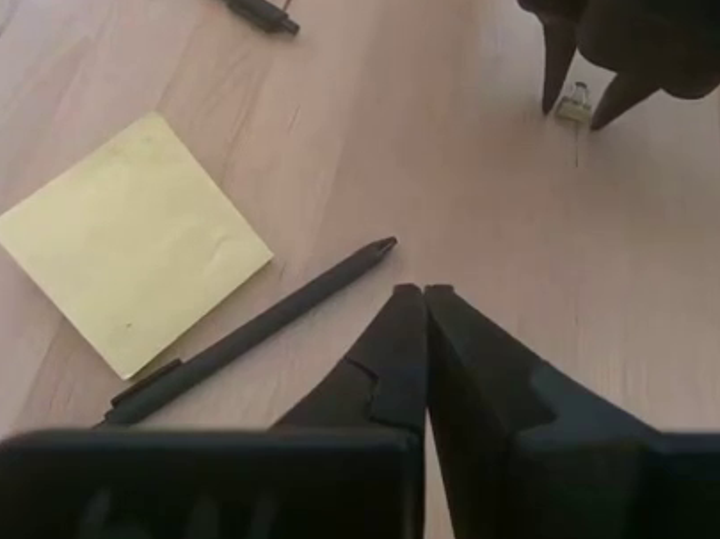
The estimated width of the small pale scrap seen at [128, 239] is 7.4 cm.
In camera coordinates, the black pen seen at [160, 388] has a depth of 22.4 cm.
Taking depth into account, the black pen seen at [160, 388] and the small pale scrap seen at [128, 239] are 5.9 cm apart.
Relative to the camera, the small pale scrap seen at [128, 239] sits at a depth of 22.6 cm.
